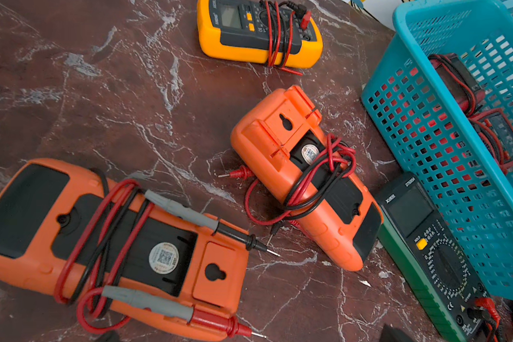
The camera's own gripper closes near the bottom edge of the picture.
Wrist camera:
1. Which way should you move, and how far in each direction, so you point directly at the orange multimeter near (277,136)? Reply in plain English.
Move 2.2 centimeters to the right and 2.1 centimeters up to align with the orange multimeter near (277,136).
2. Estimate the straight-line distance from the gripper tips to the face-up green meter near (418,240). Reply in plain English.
Around 26.9 centimeters, I'd say.
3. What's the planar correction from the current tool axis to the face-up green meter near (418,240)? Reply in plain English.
The in-plane displacement from the gripper axis to the face-up green meter near (418,240) amounts to 18.2 centimeters to the right and 9.3 centimeters down.
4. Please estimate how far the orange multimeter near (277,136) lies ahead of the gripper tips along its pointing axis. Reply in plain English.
About 16.3 centimeters, forward only.
